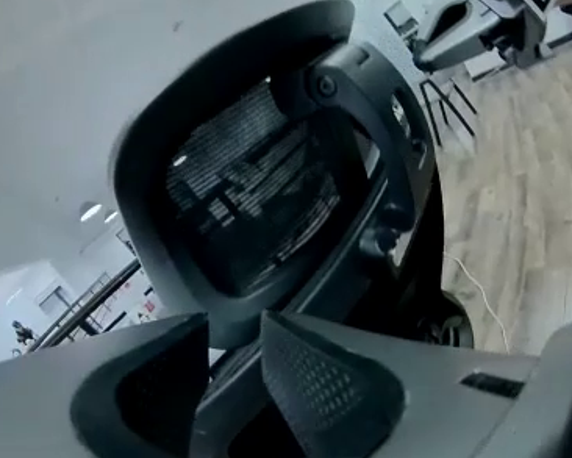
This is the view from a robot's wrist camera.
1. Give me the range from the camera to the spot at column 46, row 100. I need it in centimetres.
approx. 182.9cm
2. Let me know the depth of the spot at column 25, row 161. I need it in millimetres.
approx. 2200mm
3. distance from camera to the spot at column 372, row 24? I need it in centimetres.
approx. 358.5cm
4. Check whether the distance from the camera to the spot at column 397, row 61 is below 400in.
yes
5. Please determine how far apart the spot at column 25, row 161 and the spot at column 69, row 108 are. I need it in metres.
approx. 1.148m
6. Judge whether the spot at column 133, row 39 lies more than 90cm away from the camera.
yes
